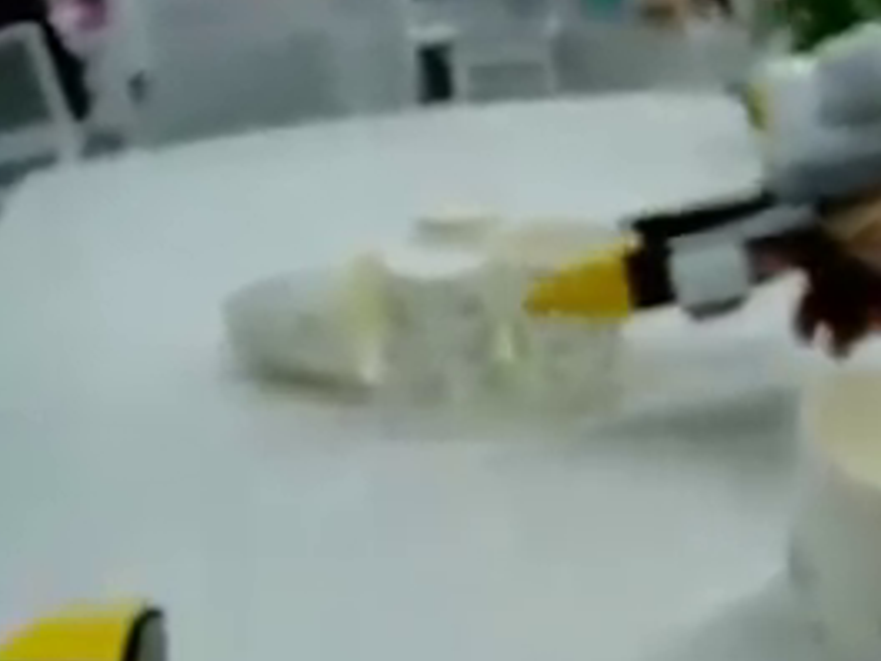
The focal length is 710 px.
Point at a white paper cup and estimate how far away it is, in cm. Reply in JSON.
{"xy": [302, 325], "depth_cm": 36.6}
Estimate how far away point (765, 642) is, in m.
0.234
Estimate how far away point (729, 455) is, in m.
0.338
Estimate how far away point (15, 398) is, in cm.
35.5
